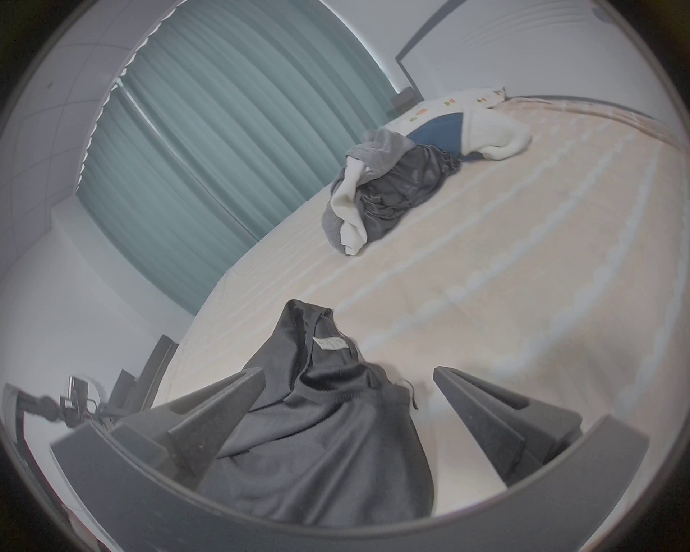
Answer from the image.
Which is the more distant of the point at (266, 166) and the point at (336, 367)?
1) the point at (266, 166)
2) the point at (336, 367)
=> 1
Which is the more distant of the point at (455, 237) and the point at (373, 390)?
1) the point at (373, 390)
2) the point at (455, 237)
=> 2
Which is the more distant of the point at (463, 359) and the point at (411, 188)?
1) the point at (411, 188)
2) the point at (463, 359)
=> 1
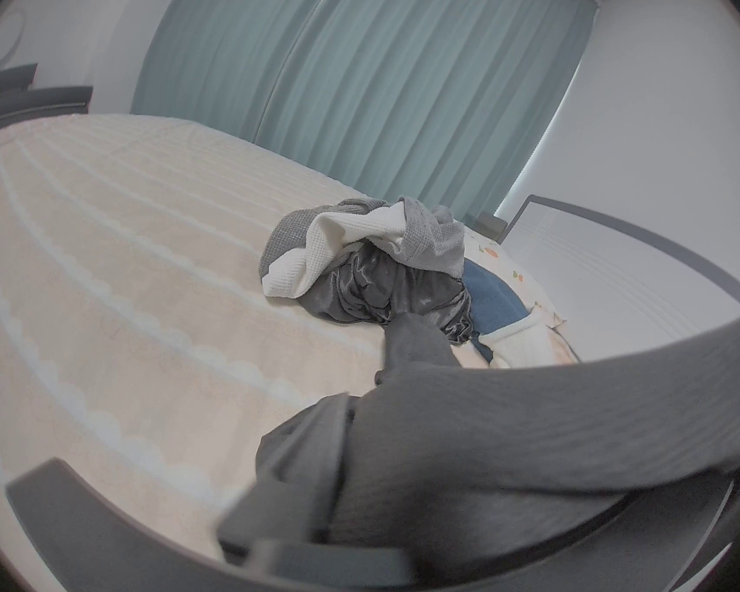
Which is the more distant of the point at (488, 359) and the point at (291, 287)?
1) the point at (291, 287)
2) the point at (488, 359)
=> 2
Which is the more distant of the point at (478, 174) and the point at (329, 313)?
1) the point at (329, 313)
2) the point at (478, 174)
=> 2
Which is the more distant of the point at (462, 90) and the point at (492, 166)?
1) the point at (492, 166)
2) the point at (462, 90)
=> 1
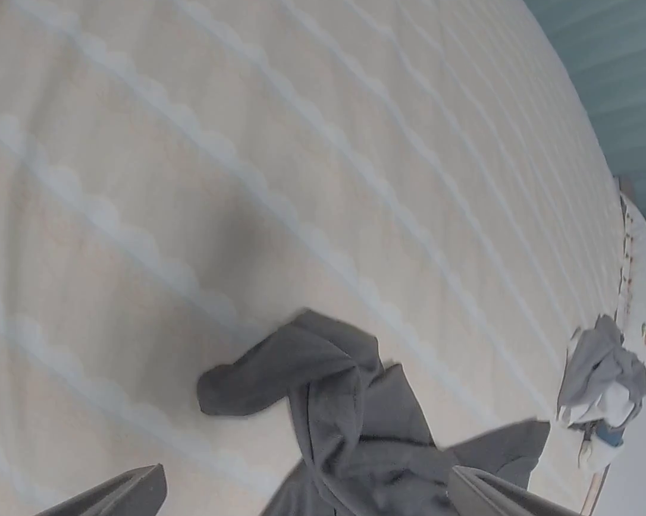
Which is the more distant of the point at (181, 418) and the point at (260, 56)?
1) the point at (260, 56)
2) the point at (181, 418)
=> 1
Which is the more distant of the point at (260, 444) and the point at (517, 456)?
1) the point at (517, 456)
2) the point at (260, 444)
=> 1
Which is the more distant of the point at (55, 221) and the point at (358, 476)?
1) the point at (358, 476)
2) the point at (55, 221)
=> 1
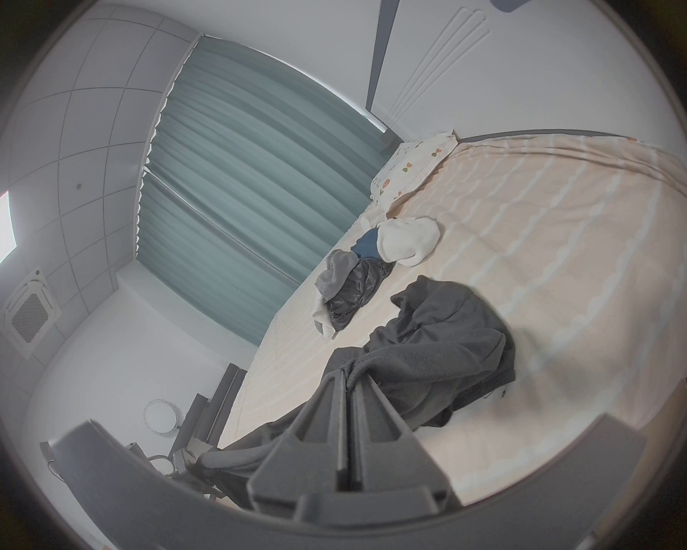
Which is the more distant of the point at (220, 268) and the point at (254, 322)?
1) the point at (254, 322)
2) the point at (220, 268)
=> 1
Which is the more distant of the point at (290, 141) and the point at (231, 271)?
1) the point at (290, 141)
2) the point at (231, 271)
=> 2
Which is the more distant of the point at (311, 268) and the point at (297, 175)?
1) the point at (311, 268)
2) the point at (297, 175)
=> 1
